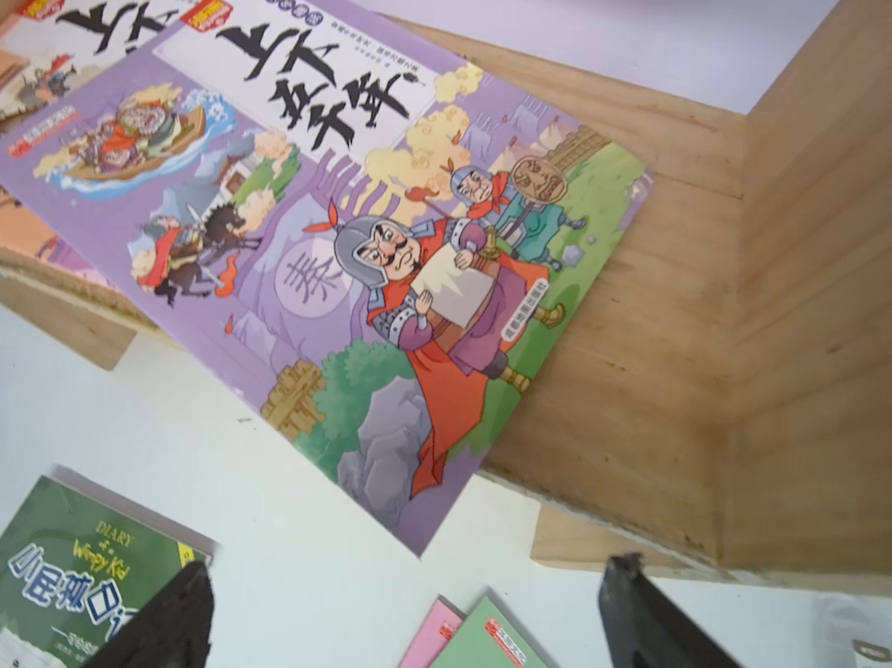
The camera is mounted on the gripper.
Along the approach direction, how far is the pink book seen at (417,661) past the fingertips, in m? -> 0.115
